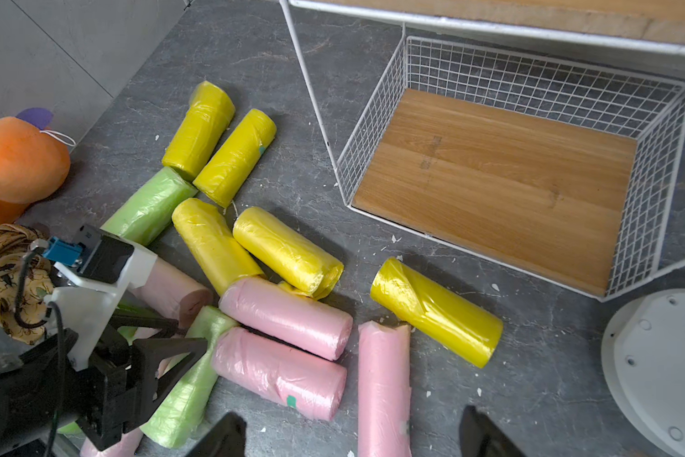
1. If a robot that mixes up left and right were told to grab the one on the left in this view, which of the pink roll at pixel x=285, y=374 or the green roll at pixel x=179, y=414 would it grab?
The pink roll.
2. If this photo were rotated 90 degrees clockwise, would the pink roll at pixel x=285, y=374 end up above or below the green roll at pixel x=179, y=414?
Below.
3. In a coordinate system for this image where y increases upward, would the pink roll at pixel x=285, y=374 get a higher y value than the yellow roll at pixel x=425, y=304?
No.
